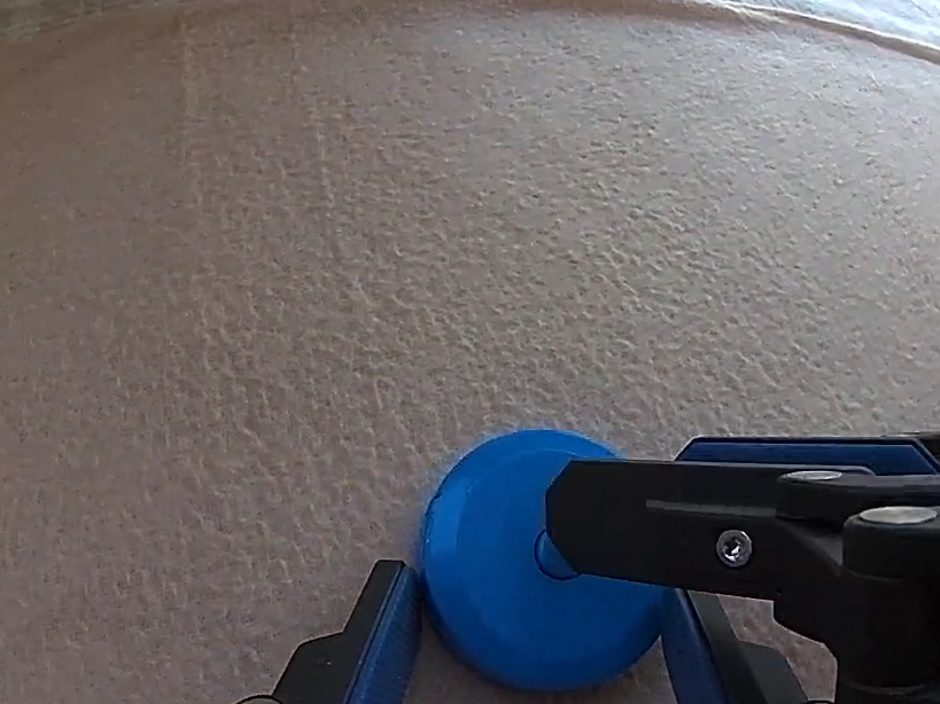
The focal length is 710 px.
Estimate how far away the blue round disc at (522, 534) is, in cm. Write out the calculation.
Actual size ≈ 4.9 cm
Edges: (489, 439), (578, 690)
Apparent size = sqrt((578 - 489)^2 + (690 - 439)^2) = 266 px
Distance from the camera = focal length * actual size / apparent size = 710 * 4.9 / 266 = 13.1 cm
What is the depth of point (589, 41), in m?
0.219
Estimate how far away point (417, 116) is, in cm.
18.1
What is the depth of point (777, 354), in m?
0.181
